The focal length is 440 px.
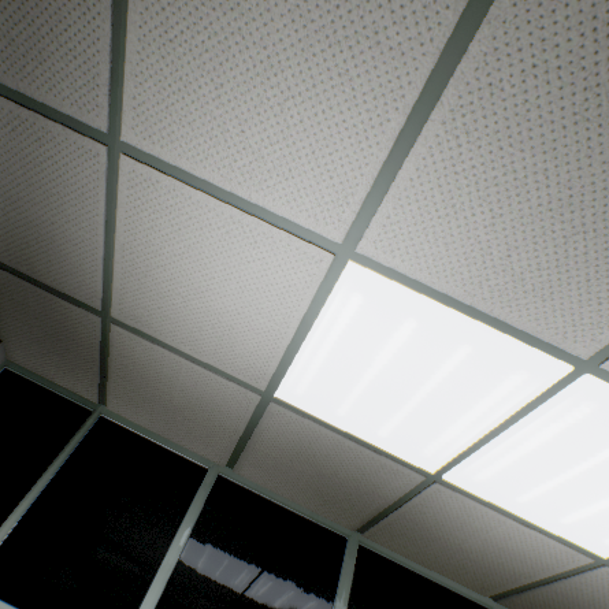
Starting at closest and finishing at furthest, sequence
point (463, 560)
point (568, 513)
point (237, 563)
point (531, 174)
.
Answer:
point (531, 174) < point (568, 513) < point (237, 563) < point (463, 560)

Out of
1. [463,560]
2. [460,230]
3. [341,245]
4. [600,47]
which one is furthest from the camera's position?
[463,560]

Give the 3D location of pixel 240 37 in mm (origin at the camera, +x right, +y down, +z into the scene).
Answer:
(-207, -803, 1411)

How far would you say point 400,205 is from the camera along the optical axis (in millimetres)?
1585

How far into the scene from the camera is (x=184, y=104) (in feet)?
5.14

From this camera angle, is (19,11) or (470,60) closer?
(470,60)

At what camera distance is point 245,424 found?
101 inches

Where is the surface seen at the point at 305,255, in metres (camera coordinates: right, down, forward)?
(-0.01, -0.19, 1.79)

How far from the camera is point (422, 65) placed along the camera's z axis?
1.35m

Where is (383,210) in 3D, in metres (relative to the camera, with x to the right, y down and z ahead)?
(0.26, -0.32, 1.61)

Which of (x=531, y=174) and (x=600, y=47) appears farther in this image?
(x=531, y=174)

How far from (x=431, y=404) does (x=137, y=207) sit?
1589 millimetres

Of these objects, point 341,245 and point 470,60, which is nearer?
point 470,60

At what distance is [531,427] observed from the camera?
2.00 m

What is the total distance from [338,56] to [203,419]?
6.78 feet

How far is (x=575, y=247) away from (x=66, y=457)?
284cm

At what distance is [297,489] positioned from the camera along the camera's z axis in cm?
284

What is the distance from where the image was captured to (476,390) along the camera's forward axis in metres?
1.96

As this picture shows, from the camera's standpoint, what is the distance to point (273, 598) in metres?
2.48

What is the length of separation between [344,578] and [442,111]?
2.67 meters

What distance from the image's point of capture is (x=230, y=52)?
1.44 m

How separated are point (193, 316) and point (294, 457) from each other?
3.68 ft

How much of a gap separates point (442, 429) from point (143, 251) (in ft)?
5.43
